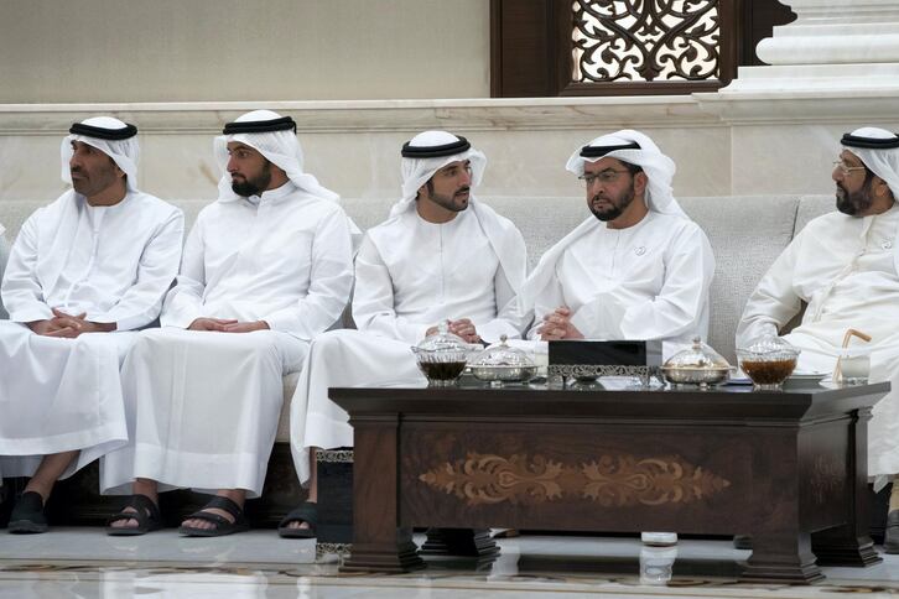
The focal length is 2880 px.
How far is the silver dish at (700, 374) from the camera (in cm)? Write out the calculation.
Edges: (662, 374), (729, 376)
Real size: about 17.5 cm
Apparent size = sqrt((729 - 662)^2 + (376 - 374)^2) = 67 px
Distance = focal length * real size / apparent size = 2880 * 17.5 / 67 = 752.2 cm
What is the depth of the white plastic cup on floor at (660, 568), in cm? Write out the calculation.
Edges: (658, 547), (658, 585)
Real size: about 10.5 cm
Apparent size = 585 - 547 = 38 px
Distance = focal length * real size / apparent size = 2880 * 10.5 / 38 = 795.8 cm
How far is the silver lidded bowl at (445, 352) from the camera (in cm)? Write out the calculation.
Edges: (426, 380), (467, 342)
Real size: about 14.7 cm
Apparent size = sqrt((467 - 426)^2 + (380 - 342)^2) = 56 px
Distance = focal length * real size / apparent size = 2880 * 14.7 / 56 = 756.0 cm
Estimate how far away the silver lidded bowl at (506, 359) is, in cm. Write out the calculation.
Edges: (468, 365), (536, 366)
Real size: about 18.4 cm
Apparent size = sqrt((536 - 468)^2 + (366 - 365)^2) = 68 px
Distance = focal length * real size / apparent size = 2880 * 18.4 / 68 = 779.3 cm
